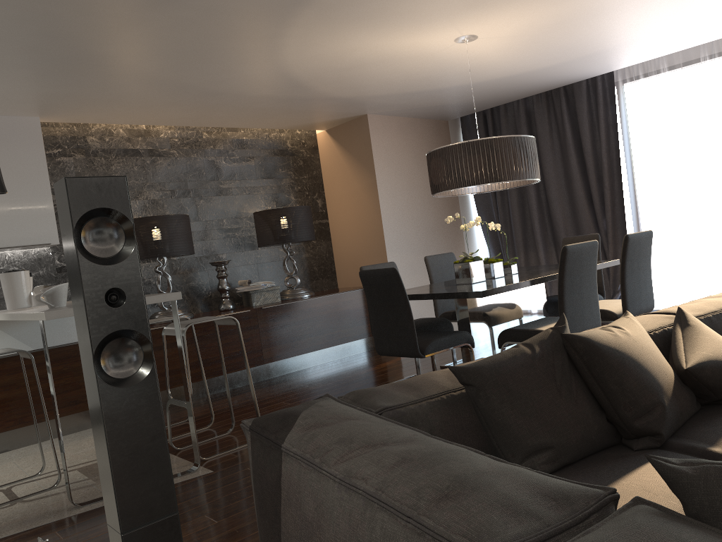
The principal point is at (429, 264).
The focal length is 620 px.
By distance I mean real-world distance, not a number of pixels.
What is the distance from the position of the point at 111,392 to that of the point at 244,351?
2.92 meters

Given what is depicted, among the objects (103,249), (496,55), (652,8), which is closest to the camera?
(103,249)

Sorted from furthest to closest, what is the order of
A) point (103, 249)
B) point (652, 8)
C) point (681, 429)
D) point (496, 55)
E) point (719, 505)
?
point (496, 55)
point (652, 8)
point (681, 429)
point (103, 249)
point (719, 505)

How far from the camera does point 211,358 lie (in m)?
5.47

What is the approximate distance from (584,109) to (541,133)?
56cm

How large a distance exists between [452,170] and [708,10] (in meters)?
2.32

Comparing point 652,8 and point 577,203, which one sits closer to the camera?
point 652,8

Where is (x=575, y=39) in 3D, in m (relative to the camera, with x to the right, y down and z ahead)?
(1.15, -1.77, 4.88)

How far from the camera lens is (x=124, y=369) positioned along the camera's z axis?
1041 millimetres

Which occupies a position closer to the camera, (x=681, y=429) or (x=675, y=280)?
(x=681, y=429)

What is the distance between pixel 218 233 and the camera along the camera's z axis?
6.33m

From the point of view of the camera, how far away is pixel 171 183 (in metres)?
6.03

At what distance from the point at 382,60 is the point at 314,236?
2.34 meters

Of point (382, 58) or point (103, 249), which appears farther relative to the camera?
point (382, 58)

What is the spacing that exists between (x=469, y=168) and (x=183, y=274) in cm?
336

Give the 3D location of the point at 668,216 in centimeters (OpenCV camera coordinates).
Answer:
(245, -50, 634)

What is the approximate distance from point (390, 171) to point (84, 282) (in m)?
5.83

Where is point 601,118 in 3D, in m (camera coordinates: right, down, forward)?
(1.80, -1.52, 6.47)

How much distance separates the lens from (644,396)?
1.80 metres

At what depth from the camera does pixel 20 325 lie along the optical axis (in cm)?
451

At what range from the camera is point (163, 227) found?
5.35 meters

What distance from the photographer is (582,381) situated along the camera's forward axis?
185cm

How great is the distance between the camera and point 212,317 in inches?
151
